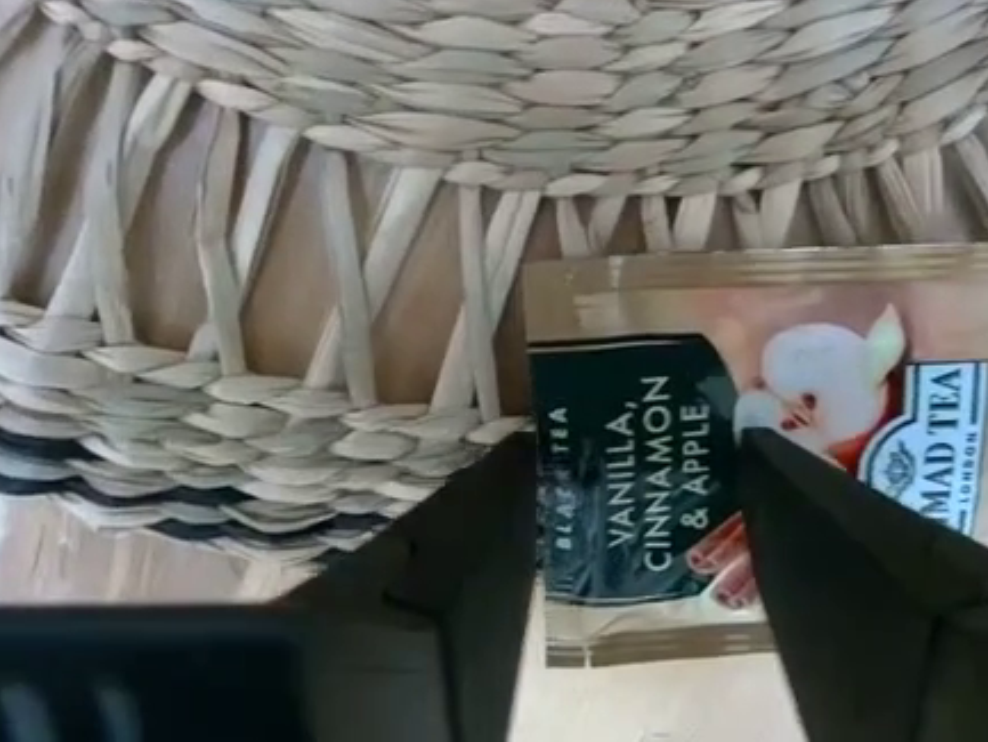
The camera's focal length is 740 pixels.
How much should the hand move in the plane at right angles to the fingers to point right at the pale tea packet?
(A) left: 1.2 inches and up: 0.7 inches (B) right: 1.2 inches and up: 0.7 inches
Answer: (B) right: 1.2 inches and up: 0.7 inches
